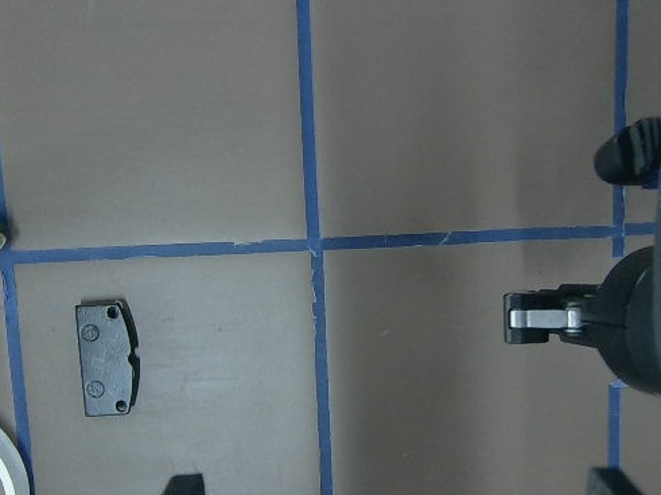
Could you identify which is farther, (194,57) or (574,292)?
(194,57)

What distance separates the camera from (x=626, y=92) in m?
0.485

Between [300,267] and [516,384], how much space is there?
0.200 meters

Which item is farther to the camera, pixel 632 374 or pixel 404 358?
pixel 404 358

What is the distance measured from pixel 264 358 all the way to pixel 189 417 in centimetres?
7.8

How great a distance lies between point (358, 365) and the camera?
50.1 centimetres

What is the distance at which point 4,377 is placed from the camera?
19.56 inches

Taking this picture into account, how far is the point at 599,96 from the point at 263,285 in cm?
30.2

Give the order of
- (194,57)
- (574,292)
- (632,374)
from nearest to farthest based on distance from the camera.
(632,374) < (574,292) < (194,57)

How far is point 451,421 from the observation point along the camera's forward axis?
507 mm

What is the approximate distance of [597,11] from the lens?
0.478 m

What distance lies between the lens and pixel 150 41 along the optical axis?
1.557ft

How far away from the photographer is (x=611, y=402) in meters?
0.508

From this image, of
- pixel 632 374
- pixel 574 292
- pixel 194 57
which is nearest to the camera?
pixel 632 374

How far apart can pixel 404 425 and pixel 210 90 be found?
1.006 feet

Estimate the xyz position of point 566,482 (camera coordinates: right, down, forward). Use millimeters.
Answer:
(197, 197, 514)

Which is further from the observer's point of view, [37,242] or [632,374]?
[37,242]

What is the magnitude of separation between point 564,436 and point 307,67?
36.3cm

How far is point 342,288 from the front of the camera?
1.624 feet

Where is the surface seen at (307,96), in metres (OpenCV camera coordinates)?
(-0.017, -0.116, 0.481)

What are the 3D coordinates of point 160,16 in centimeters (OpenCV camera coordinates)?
(-12.7, -17.3, 47.3)

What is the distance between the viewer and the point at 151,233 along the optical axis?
488mm

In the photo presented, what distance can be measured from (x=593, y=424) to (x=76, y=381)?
422 mm
